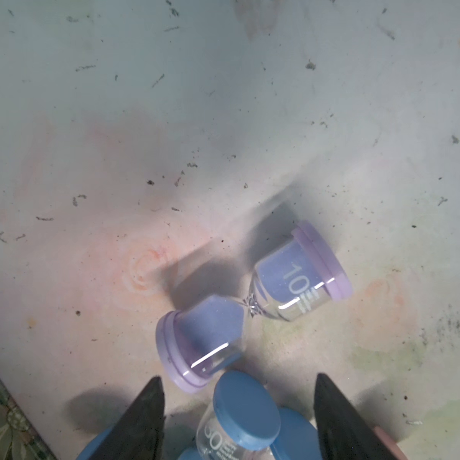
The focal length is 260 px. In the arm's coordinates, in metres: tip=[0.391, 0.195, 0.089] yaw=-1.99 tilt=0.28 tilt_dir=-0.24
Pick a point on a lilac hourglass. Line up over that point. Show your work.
Lilac hourglass: pixel (254, 307)
Spot straight below the gripper: (237, 311)
Error right in the picture ~ 0.009 m
Error up in the picture ~ -0.001 m
Picture right, in the arm's axes = (cos(yaw), sin(yaw)) = (cos(-1.99), sin(-1.99)) = (-0.407, -0.913)
Picture up, in the arm's axes = (-sin(yaw), cos(yaw)) = (0.913, -0.407)
Move = error right * picture right + error up * picture up = 0.009 * (-0.407, -0.913) + (-0.001) * (0.913, -0.407) = (-0.005, -0.008) m
New position = tip + move = (0.391, 0.195) + (-0.005, -0.008) = (0.386, 0.187) m
Length of the move = sqrt((-0.005)**2 + (-0.008)**2) = 0.009 m
Lined up before the move (within 0.02 m)? 0.009 < 0.02, so yes
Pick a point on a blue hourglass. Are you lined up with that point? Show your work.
Blue hourglass: pixel (246, 406)
Spot straight below the gripper: (237, 311)
Error right in the picture ~ 0.006 m
Error up in the picture ~ -0.055 m
Picture right, in the arm's axes = (cos(yaw), sin(yaw)) = (cos(-1.99), sin(-1.99)) = (-0.407, -0.913)
Picture up, in the arm's axes = (-sin(yaw), cos(yaw)) = (0.913, -0.407)
Move = error right * picture right + error up * picture up = 0.006 * (-0.407, -0.913) + (-0.055) * (0.913, -0.407) = (-0.053, 0.017) m
New position = tip + move = (0.391, 0.195) + (-0.053, 0.017) = (0.338, 0.212) m
Length of the move = sqrt((-0.053)**2 + 0.017**2) = 0.056 m
Lined up (within 0.02 m)? 0.056 >= 0.02, so no
